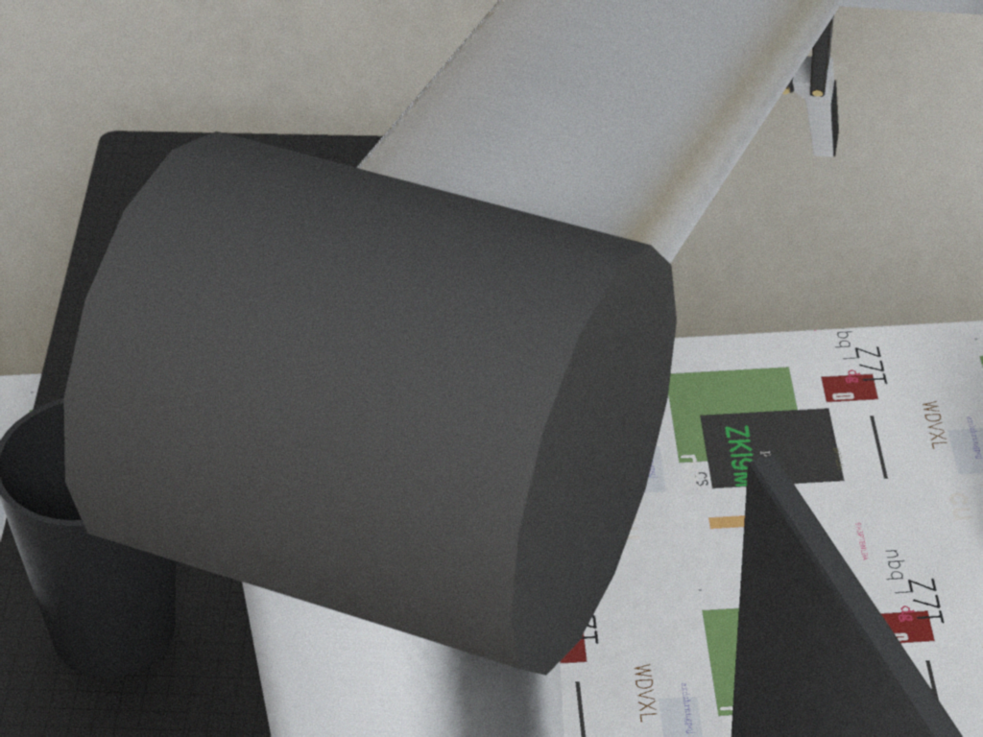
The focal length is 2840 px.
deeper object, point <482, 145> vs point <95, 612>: point <95, 612>
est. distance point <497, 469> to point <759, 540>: 15.4 cm
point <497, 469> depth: 65.0 cm
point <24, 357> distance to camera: 181.3 cm
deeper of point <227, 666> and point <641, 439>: point <227, 666>
